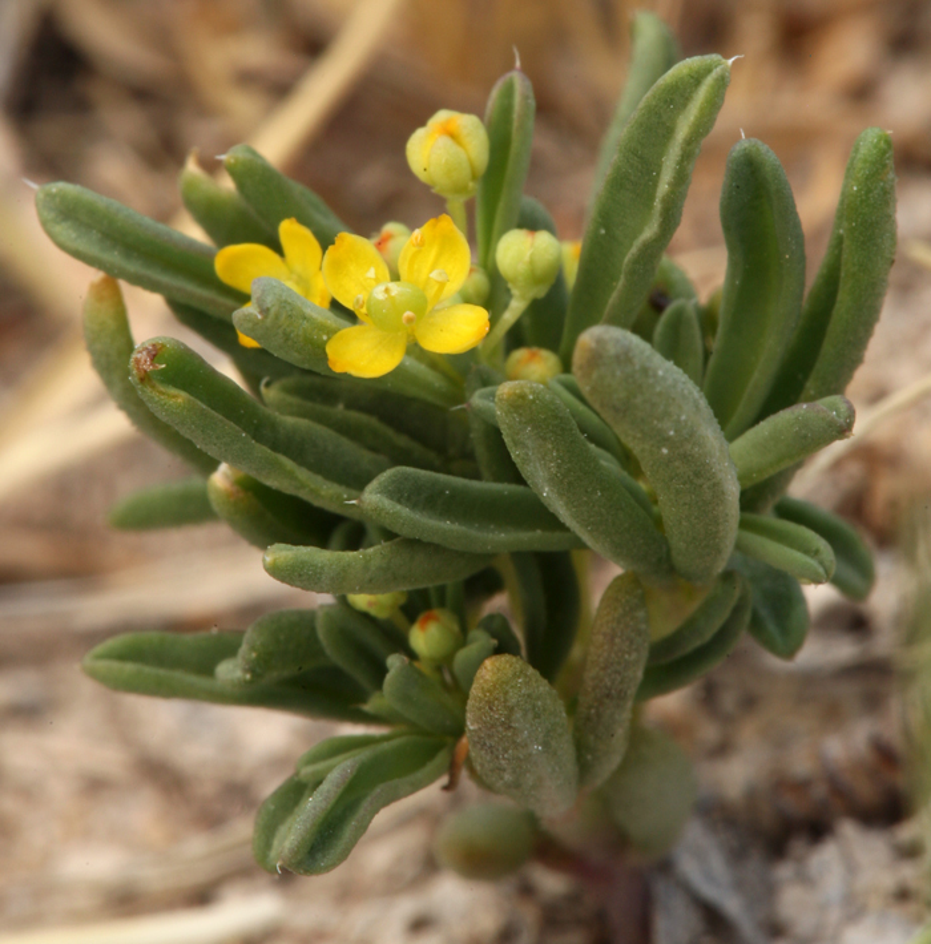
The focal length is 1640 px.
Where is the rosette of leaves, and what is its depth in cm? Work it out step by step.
Pixel: (503, 473)
Edges: (111, 686), (889, 234)
Size in pixels = √((889 - 111)² + (686 - 234)²) = 900 px
Real size ≈ 3.5 cm
Distance = focal length · real size / size in pixels = 1640 · 3.5 / 900 = 6.4 cm
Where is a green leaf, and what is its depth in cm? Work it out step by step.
Pixel: (643, 197)
Edges: (565, 362), (704, 56)
Size in pixels = √((704 - 565)² + (362 - 56)²) = 336 px
Real size ≈ 1.3 cm
Distance = focal length · real size / size in pixels = 1640 · 1.3 / 336 = 6.3 cm
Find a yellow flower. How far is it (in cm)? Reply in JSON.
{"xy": [400, 299], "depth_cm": 6.0}
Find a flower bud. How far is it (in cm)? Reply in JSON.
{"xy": [450, 153], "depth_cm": 6.3}
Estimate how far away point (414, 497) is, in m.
0.060
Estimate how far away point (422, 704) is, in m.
0.063
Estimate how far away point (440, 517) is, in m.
0.060
